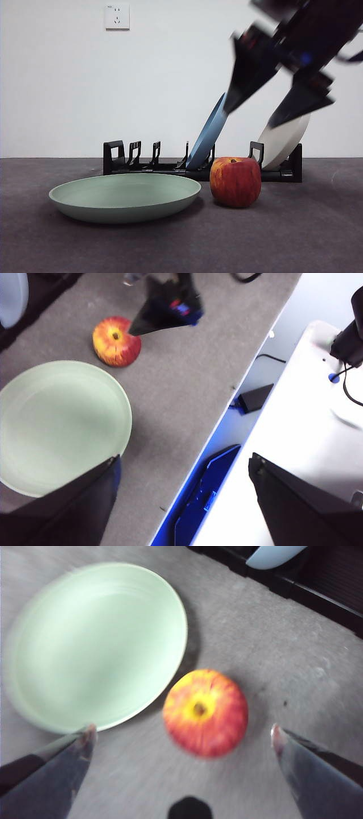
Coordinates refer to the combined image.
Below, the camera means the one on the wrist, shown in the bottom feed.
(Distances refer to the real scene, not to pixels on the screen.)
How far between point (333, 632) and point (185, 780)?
211 millimetres

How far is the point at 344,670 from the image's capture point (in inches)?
9.87

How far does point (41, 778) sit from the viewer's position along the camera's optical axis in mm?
87

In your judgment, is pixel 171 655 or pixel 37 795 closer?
pixel 37 795

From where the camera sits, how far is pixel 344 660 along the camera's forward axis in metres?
0.254

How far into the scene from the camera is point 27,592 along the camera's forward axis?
1.146 ft

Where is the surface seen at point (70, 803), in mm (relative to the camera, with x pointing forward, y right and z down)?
(107, -48, 51)

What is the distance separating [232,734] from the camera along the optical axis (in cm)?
18.8

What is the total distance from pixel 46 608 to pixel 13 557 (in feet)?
0.414

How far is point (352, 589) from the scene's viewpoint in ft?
0.887

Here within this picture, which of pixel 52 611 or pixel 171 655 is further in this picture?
pixel 52 611

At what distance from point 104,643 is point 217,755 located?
0.192m

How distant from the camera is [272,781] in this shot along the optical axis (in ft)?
0.744

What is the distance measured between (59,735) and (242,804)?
0.196 m

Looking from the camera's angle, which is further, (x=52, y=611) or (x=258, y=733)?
(x=52, y=611)

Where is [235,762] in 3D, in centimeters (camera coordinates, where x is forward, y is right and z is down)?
(23.7, 4.6, 7.5)

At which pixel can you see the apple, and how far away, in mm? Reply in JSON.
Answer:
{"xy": [205, 712], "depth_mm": 197}

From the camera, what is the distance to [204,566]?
320 millimetres
